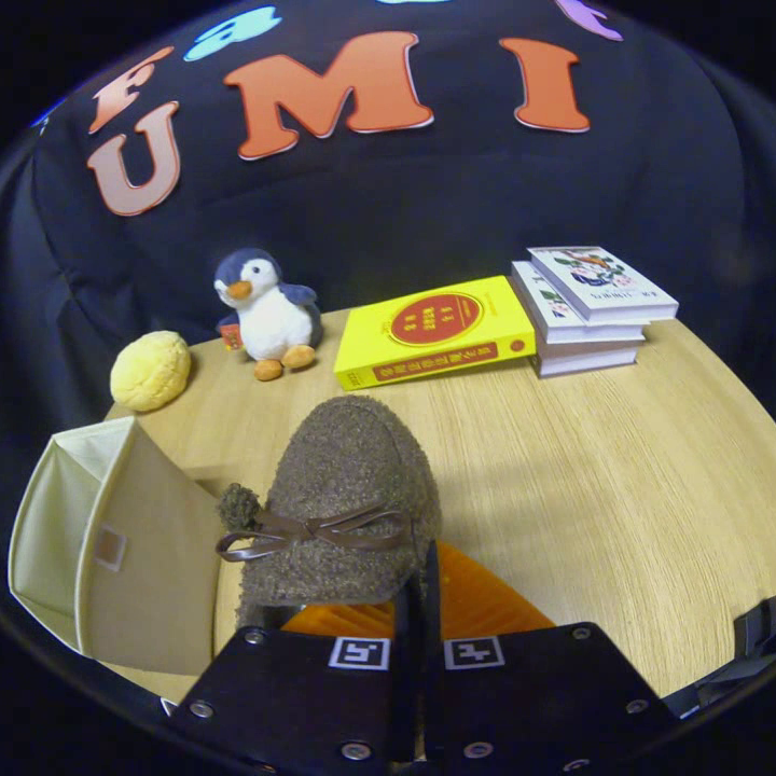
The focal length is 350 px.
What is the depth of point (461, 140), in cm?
43.9
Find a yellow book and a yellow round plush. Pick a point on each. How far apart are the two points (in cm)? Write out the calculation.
Yellow book: pixel (455, 327), depth ≈ 46.0 cm
Yellow round plush: pixel (148, 380), depth ≈ 47.6 cm
Gap across the image ≈ 51.7 cm
Depth gap = 47.6 - 46.0 = 1.6 cm
Total distance = √(gap across the image² + depth gap²) = √(51.7² + 1.6²) = 51.7 cm
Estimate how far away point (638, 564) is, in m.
0.245
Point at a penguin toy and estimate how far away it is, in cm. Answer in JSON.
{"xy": [277, 319], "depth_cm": 49.2}
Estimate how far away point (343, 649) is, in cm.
6.1
